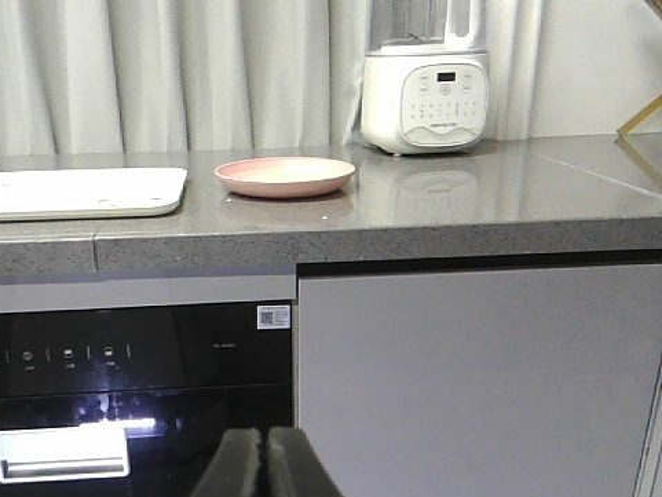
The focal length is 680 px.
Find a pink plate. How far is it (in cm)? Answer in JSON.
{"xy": [307, 168], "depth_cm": 102.9}
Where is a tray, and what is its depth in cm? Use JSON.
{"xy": [117, 203], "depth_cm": 87.7}
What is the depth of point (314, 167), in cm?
102.4
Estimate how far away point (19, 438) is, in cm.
85.3
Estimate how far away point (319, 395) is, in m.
0.85
